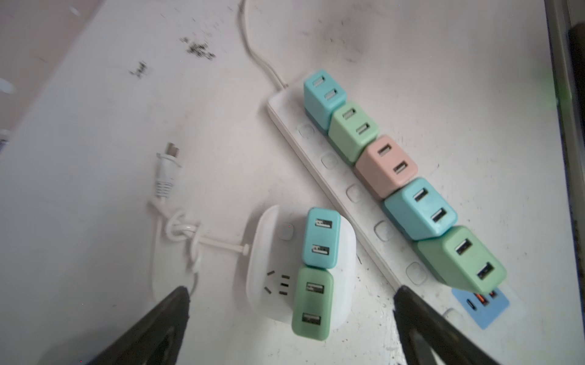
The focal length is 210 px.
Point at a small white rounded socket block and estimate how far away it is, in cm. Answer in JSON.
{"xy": [265, 253], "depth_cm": 19.6}
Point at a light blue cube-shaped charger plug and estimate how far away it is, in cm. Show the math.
Pixel: (322, 238)
Edge pixels: (304, 236), (339, 240)
Apparent size = √((339 − 304)² + (240 − 236)²) = 35 px
Physical size ≈ 2.6 cm
Depth = focal length × physical size ÷ apparent size = 210 × 2.6 ÷ 35 = 15.6 cm
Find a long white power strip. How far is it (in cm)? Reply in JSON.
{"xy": [335, 177], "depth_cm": 21.3}
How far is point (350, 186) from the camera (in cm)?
20.9
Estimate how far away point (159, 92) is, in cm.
29.8
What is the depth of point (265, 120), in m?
0.273
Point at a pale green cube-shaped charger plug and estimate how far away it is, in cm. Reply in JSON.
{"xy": [311, 303], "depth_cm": 14.1}
